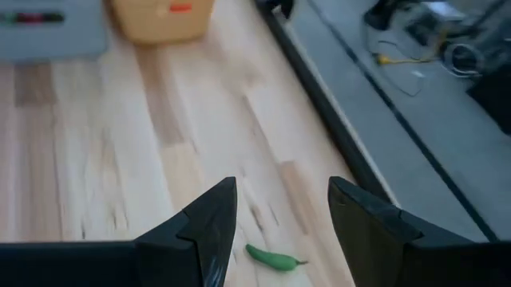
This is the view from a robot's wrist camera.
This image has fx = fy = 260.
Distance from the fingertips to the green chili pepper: 176 mm.
